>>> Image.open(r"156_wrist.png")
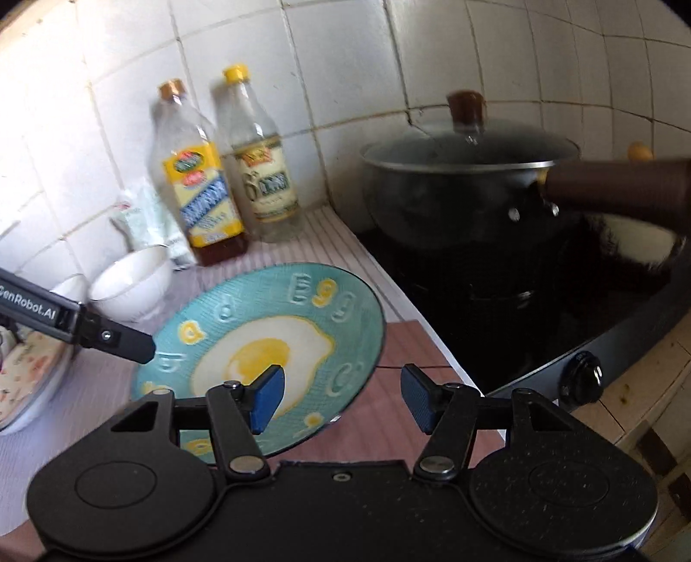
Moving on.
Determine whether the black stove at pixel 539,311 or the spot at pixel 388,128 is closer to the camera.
the black stove at pixel 539,311
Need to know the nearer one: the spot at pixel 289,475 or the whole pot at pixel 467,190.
the spot at pixel 289,475
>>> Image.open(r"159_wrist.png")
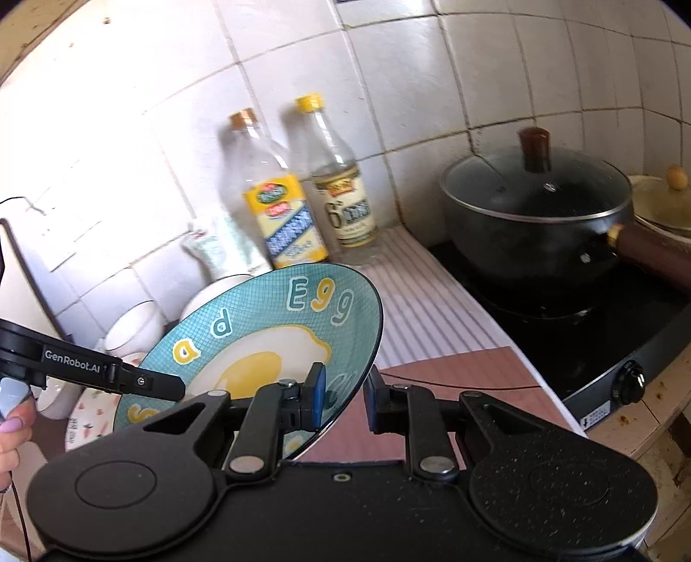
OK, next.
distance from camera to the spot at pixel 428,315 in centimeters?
roughly 34.5 cm
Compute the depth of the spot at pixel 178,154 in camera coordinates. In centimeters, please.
roughly 38.5 cm
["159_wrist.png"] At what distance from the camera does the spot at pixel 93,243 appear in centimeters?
roughly 41.6 cm
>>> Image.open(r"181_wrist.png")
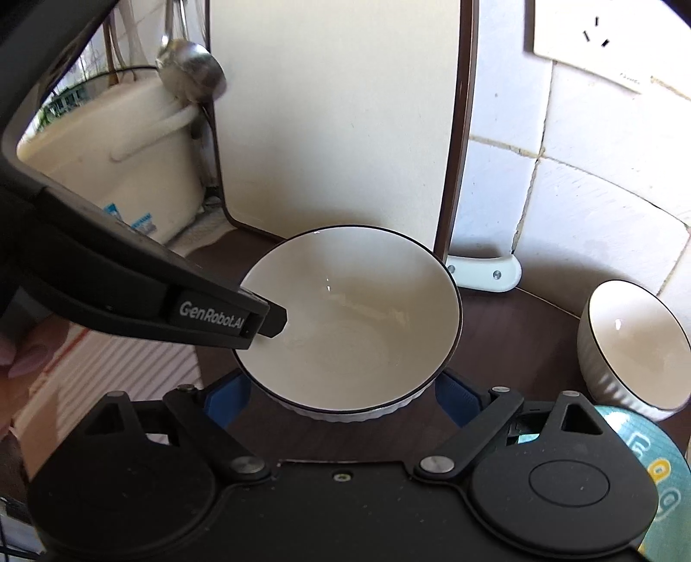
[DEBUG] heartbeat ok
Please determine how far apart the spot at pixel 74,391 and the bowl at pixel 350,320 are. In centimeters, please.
roughly 28.1 cm
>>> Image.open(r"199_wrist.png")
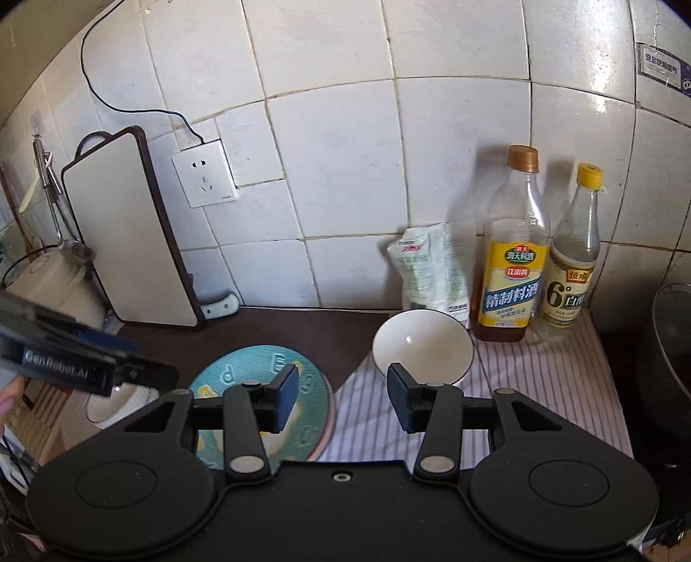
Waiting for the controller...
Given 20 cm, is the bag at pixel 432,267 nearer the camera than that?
no
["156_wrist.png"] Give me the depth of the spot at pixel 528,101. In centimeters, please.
roughly 45.5 cm
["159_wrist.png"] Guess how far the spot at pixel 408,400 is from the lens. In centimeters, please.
roughly 8.7 cm
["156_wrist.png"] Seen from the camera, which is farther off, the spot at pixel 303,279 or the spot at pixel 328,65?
the spot at pixel 328,65
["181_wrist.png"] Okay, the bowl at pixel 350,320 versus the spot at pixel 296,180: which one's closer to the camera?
the bowl at pixel 350,320
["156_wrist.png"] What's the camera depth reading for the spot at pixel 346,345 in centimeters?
roughly 22.5 cm
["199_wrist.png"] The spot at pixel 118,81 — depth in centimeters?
roughly 30.4 cm
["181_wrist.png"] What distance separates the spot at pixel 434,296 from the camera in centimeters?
roughly 15.1 cm
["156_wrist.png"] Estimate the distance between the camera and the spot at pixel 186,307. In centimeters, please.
roughly 27.6 cm
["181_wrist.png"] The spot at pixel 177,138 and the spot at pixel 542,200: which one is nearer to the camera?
the spot at pixel 542,200
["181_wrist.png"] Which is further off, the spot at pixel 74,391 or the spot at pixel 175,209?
the spot at pixel 175,209
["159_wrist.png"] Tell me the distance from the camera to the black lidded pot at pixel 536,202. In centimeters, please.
roughly 25.7 cm
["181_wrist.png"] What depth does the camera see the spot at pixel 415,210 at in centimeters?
roughly 22.7 cm
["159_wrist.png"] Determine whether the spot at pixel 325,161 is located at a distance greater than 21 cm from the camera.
yes
